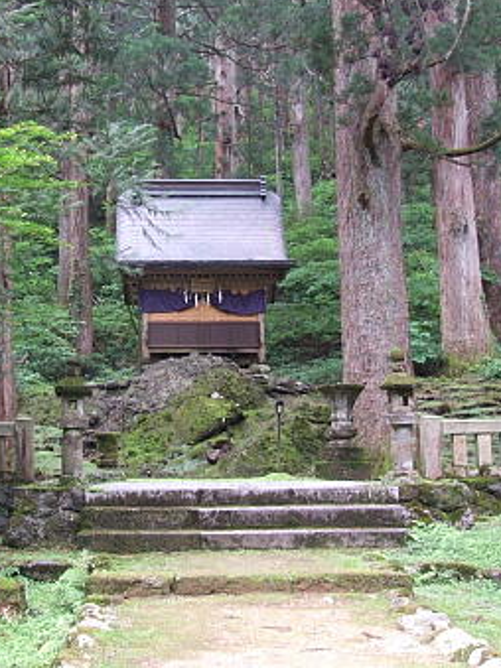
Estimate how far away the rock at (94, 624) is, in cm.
530.9
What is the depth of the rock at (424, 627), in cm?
519.1
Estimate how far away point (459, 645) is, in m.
4.637
